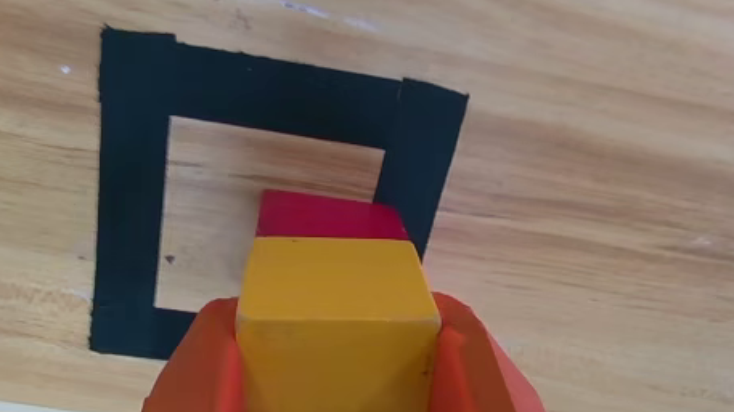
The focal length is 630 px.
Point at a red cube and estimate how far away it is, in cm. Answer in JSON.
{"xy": [331, 218], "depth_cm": 17.7}
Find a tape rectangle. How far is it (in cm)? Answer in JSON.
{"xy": [126, 189], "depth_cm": 18.8}
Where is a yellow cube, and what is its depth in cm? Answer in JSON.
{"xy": [331, 335], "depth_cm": 12.4}
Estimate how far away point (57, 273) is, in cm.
20.0
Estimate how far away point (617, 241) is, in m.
0.197
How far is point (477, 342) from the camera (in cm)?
12.0
